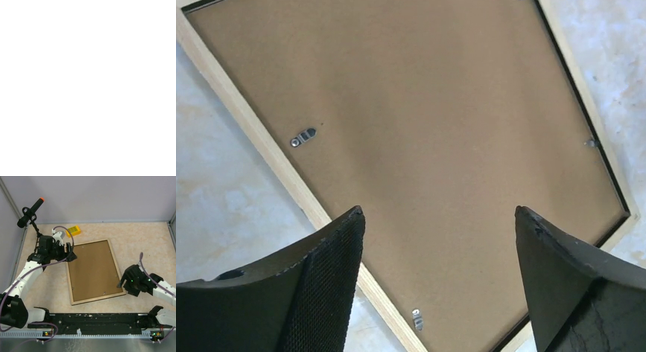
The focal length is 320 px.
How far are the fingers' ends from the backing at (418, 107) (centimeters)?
18.9
